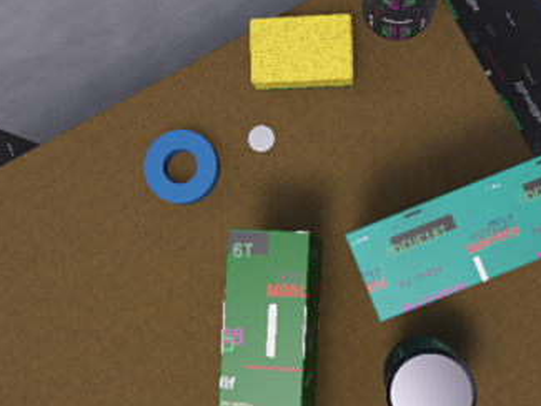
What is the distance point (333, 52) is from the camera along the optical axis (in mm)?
684

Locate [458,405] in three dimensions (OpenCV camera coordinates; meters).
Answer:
(0.136, 0.145, 0.560)

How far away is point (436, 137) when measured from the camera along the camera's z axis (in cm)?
69.9

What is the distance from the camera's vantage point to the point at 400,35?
0.692 meters

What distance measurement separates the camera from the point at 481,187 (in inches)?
19.56

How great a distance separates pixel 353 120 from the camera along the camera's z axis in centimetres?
71.0

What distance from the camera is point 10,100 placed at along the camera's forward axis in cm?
128.1

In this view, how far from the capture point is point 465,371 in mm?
561

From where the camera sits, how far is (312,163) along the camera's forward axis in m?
0.712

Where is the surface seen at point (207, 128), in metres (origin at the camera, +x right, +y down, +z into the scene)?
(-0.058, -0.069, 0.727)

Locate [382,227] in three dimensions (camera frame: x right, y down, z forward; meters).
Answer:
(0.072, 0.015, 0.503)

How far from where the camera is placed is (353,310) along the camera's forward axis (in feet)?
2.282
